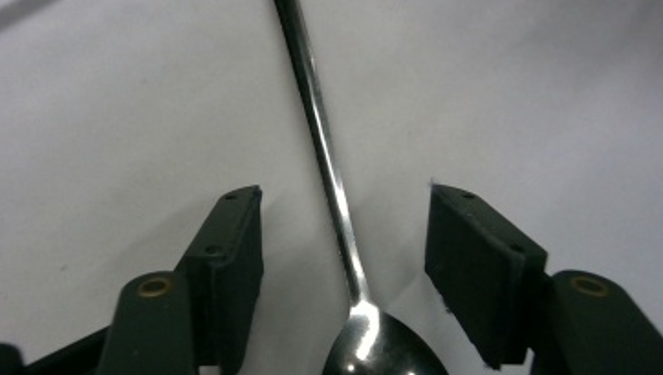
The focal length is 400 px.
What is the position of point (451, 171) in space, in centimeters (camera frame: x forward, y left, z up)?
(13.0, -3.9, 0.5)

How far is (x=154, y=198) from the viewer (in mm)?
111

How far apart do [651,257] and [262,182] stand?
12.6 cm

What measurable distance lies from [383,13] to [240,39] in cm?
5.4

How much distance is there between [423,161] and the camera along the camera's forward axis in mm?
130

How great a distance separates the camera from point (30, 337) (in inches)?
3.68

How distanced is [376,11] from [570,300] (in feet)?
0.396

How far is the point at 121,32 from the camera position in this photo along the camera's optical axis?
0.127 metres

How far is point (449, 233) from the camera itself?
0.286 ft

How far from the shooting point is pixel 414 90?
0.455ft

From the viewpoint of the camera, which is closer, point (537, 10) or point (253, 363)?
point (253, 363)

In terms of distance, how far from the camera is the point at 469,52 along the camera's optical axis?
0.149 meters

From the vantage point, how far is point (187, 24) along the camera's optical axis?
0.433 ft

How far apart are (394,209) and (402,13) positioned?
78mm

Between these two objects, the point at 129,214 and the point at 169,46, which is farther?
the point at 169,46

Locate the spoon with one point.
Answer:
(328,165)

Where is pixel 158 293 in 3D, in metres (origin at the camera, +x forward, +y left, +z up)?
(0.060, 0.027, -0.016)

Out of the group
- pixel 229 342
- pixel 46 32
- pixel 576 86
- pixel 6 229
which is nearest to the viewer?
pixel 229 342
